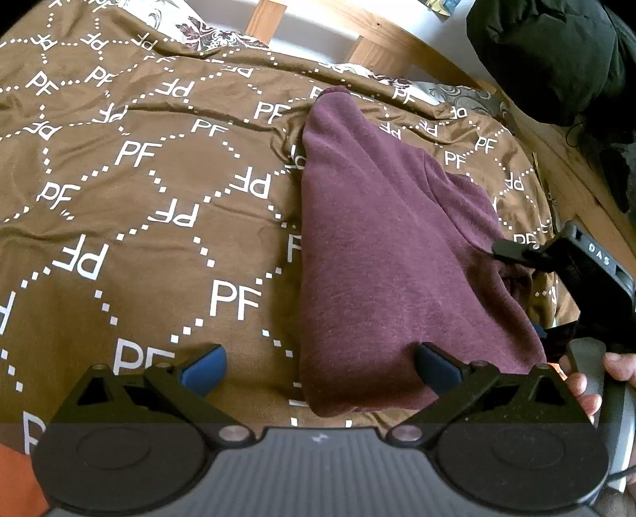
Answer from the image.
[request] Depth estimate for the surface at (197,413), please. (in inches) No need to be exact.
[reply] 3 inches
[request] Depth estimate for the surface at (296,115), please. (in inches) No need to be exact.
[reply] 11 inches
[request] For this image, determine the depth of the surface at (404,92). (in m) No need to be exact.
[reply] 0.33 metres
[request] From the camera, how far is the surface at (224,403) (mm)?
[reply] 139 millimetres
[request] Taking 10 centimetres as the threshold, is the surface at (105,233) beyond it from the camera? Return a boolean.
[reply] true
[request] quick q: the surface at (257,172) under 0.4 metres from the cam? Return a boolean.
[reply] true
